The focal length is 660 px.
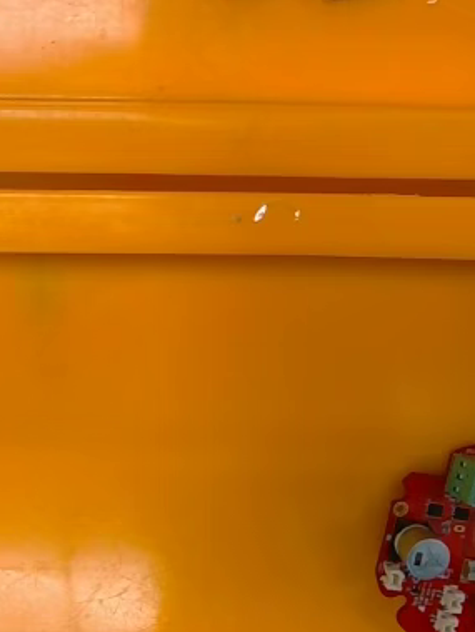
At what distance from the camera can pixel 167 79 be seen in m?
0.214

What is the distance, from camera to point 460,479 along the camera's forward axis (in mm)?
243

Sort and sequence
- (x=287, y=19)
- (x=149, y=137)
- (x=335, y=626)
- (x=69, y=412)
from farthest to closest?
(x=335, y=626) → (x=69, y=412) → (x=287, y=19) → (x=149, y=137)

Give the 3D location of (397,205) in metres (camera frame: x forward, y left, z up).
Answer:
(0.165, -0.038, 0.026)

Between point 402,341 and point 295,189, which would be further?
point 402,341

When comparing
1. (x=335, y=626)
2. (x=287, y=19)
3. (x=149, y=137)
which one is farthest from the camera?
(x=335, y=626)

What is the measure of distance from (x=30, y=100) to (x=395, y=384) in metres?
0.159

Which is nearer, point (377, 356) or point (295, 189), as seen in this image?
point (295, 189)

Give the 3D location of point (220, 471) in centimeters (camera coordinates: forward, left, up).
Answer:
(24.7, 0.6, -5.9)

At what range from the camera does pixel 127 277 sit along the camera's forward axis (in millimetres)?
227

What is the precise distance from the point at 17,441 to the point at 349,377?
125 mm

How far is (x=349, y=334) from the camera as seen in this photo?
0.783 ft

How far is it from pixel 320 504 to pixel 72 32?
18.7cm

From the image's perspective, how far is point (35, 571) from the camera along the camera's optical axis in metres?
0.251

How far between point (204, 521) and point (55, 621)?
7.8 centimetres

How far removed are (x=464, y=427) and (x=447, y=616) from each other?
74mm

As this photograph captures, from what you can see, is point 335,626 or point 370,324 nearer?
point 370,324

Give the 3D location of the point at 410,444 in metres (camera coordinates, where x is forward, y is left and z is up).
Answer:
(0.251, -0.066, -0.049)

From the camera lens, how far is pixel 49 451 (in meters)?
0.239

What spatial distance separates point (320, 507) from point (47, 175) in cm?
16.5

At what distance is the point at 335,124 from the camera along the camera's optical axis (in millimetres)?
160

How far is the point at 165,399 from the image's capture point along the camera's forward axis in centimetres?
23.8

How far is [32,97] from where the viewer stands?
21.1cm
